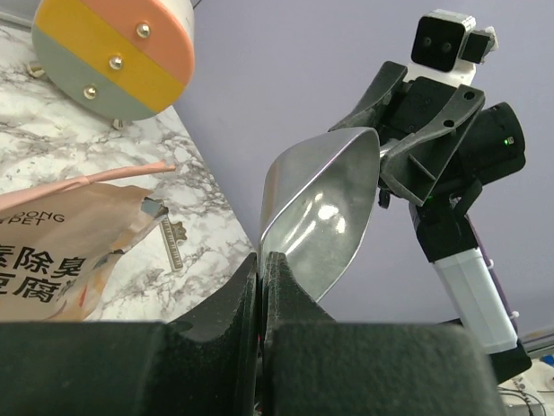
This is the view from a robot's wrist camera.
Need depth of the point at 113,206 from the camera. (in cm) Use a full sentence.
Seen from the camera, the point at 113,206 lies at a depth of 27.6 centimeters.

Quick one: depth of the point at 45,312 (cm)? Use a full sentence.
In camera coordinates, the point at 45,312 has a depth of 30.4 centimeters.

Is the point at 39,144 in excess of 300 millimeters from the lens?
Yes.

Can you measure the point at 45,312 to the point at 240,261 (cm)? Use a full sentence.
The direct distance between the point at 45,312 and the point at 240,261 works out to 52.4 centimeters.

